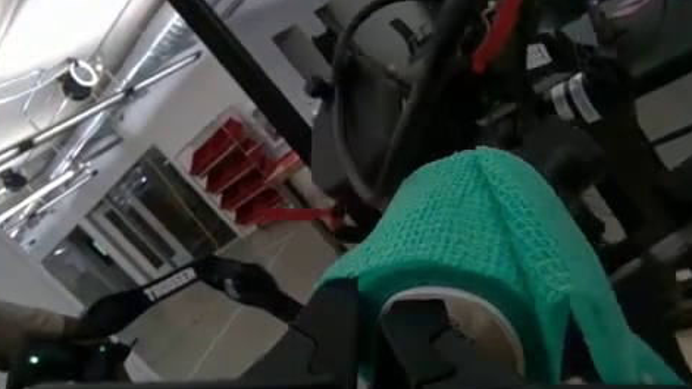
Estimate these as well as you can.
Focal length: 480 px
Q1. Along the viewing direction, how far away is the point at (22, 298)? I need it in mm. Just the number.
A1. 2375

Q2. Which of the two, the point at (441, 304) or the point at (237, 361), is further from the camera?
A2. point at (237, 361)

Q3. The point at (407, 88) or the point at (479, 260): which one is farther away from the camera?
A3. point at (407, 88)

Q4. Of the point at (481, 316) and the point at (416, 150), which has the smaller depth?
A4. point at (481, 316)

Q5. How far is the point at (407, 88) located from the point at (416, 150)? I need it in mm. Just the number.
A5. 34

